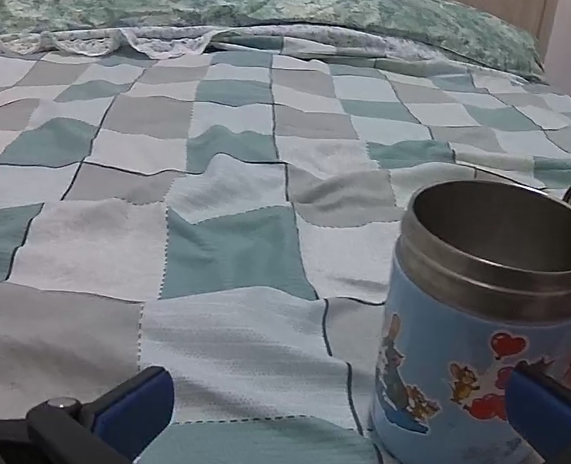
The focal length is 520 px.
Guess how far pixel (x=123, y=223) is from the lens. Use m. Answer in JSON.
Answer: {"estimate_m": 0.359}
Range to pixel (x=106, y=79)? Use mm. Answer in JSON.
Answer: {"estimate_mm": 730}
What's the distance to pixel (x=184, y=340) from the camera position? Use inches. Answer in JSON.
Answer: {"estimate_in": 9.7}
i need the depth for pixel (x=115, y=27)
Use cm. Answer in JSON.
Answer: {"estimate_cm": 93.9}
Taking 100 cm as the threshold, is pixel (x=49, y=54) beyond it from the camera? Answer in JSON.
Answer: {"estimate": false}
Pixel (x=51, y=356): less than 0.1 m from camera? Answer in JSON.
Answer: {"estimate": false}
